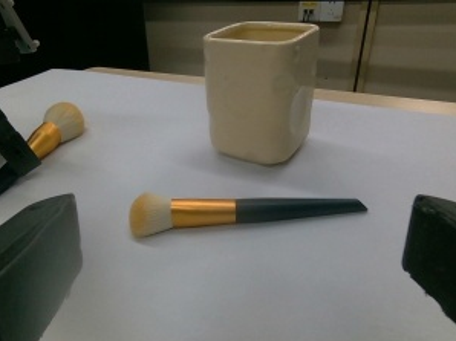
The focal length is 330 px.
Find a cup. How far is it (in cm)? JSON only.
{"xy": [262, 54], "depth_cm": 24.6}
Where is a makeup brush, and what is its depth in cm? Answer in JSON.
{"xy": [159, 213], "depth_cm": 23.3}
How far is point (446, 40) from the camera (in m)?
1.195
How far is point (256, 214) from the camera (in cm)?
23.8
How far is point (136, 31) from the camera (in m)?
1.342
